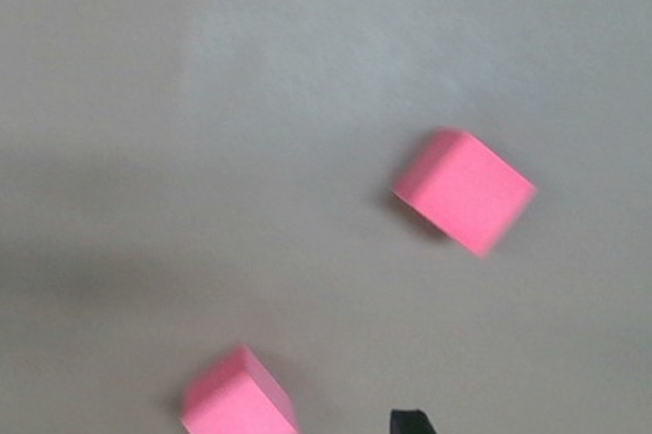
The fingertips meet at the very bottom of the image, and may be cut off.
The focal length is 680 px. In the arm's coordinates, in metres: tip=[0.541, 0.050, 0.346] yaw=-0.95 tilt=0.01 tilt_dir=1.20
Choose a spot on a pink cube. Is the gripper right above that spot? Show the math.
Pink cube: pixel (237, 412)
Spot straight below the gripper: (219, 208)
Gap right in the image ~ 0.012 m
Gap up in the image ~ -0.135 m
Image right, in the arm's axes = (cos(yaw), sin(yaw)) = (cos(-0.95), sin(-0.95)) = (0.582, -0.813)
Image up, in the arm's axes = (-sin(yaw), cos(yaw)) = (0.813, 0.582)
Move = gap right * image right + gap up * image up = 0.012 * (0.582, -0.813) + (-0.135) * (0.813, 0.582) = (-0.103, -0.088) m
New position = tip + move = (0.541, 0.050) + (-0.103, -0.088) = (0.438, -0.038) m
Distance to move = sqrt((-0.103)**2 + (-0.088)**2) = 0.135 m
Lined up (within 0.02 m)? 0.135 >= 0.02, so no
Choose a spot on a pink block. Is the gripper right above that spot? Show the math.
Pink block: pixel (459, 183)
Spot straight below the gripper: (219, 208)
Gap right in the image ~ 0.162 m
Gap up in the image ~ 0.023 m
Image right, in the arm's axes = (cos(yaw), sin(yaw)) = (cos(-0.95), sin(-0.95)) = (0.582, -0.813)
Image up, in the arm's axes = (-sin(yaw), cos(yaw)) = (0.813, 0.582)
Move = gap right * image right + gap up * image up = 0.162 * (0.582, -0.813) + 0.023 * (0.813, 0.582) = (0.113, -0.118) m
New position = tip + move = (0.541, 0.050) + (0.113, -0.118) = (0.654, -0.068) m
Distance to move = sqrt(0.113**2 + (-0.118)**2) = 0.163 m
Lined up (within 0.02 m)? 0.163 >= 0.02, so no
